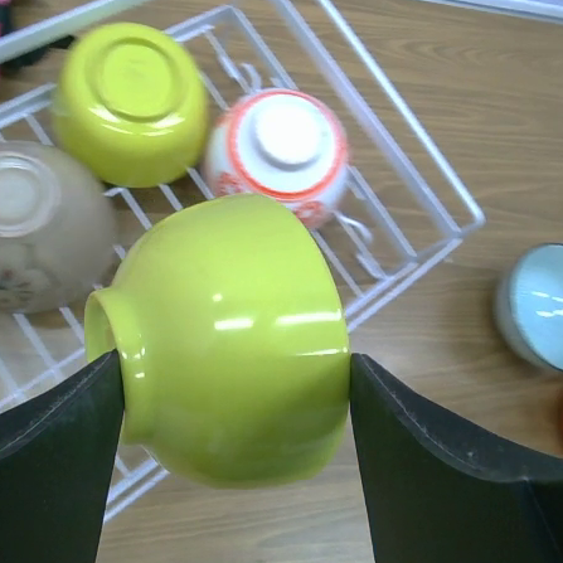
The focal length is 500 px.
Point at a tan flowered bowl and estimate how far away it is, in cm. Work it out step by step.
Position in the image: (24, 222)
Edges: (24, 142), (24, 311)
Size in pixels = 311 − 142 = 169 px
Actual size ≈ 10.2 cm
Distance from the camera = focal length × actual size / size in pixels = 500 × 10.2 / 169 = 30.2 cm
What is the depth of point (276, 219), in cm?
15.4
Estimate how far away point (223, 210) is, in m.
0.159
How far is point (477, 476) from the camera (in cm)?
6.1
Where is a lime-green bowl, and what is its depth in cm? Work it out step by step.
Position in the image: (131, 102)
Edges: (115, 184), (147, 26)
Size in pixels = √((147 − 115)² + (184 − 26)²) = 161 px
Actual size ≈ 10.5 cm
Distance from the camera = focal length × actual size / size in pixels = 500 × 10.5 / 161 = 32.6 cm
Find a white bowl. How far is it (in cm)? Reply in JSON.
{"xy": [559, 314], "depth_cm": 45.0}
